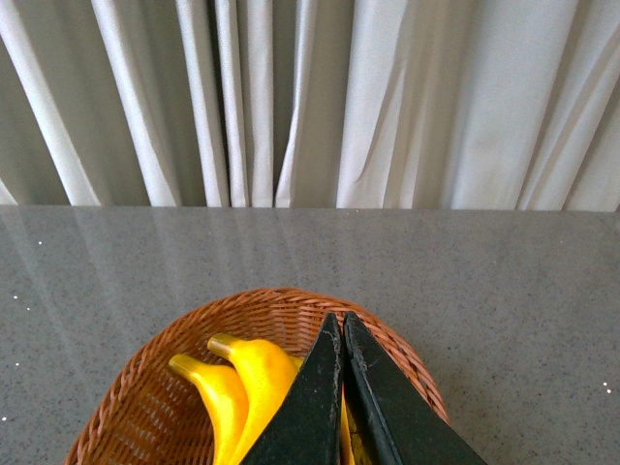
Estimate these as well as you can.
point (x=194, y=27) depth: 490 mm
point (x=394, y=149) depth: 555 mm
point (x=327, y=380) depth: 73 mm
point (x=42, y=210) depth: 636 mm
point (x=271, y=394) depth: 251 mm
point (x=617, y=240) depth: 550 mm
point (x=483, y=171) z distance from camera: 581 mm
